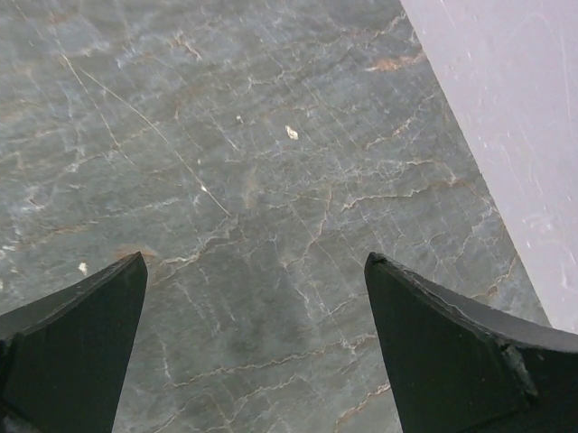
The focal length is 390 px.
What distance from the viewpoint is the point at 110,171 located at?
0.19 meters

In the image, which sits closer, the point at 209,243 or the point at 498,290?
the point at 209,243

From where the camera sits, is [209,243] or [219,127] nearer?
[209,243]

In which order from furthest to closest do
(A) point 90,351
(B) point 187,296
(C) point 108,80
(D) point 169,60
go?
1. (D) point 169,60
2. (C) point 108,80
3. (B) point 187,296
4. (A) point 90,351

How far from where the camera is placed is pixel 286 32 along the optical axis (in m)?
0.28

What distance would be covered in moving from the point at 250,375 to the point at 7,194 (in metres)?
0.14

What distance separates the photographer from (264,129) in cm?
24.1

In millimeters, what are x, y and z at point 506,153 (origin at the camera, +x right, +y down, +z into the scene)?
(171, -50, 322)

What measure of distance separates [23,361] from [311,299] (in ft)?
0.52

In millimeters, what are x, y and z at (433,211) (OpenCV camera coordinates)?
(98, -3, 273)

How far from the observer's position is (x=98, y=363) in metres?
0.10

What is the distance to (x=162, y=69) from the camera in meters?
0.23

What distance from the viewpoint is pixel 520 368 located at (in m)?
0.07

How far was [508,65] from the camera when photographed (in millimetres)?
317

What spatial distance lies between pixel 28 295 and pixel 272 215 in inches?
4.94

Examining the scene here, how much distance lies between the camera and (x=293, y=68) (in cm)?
26.9

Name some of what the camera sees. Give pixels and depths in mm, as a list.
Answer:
- wall (547,135): 301 mm

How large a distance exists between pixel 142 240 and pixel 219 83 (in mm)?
112
